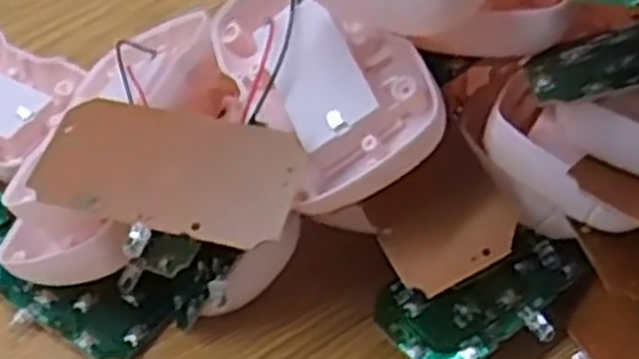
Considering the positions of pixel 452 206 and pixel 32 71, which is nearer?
pixel 452 206

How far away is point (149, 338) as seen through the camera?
0.283 m

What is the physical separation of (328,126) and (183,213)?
0.159ft

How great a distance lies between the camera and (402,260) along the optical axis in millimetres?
252

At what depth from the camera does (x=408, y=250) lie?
0.835 ft

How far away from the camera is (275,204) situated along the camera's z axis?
9.13 inches

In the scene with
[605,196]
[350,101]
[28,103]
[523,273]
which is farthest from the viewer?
[28,103]

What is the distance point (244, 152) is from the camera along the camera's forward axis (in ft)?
0.784

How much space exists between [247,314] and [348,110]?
84 millimetres

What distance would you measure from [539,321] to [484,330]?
0.017 meters

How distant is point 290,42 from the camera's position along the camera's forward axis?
269mm

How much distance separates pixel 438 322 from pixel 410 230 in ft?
0.105

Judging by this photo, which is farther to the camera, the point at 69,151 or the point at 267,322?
the point at 267,322

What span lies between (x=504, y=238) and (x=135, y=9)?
0.217 m

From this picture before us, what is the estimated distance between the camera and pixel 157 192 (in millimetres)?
236

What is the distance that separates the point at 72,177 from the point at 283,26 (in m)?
0.081

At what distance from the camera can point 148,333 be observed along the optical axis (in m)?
0.283

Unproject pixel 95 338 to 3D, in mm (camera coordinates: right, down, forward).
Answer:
(-72, 51, 280)

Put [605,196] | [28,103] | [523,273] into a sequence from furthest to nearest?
[28,103] → [523,273] → [605,196]

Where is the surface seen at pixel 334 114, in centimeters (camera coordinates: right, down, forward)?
(0.4, -1.8, 24.9)

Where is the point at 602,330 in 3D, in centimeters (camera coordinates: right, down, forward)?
(8.7, 4.6, 26.8)

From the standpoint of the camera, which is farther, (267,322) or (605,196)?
(267,322)

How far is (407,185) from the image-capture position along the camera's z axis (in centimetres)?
26.5
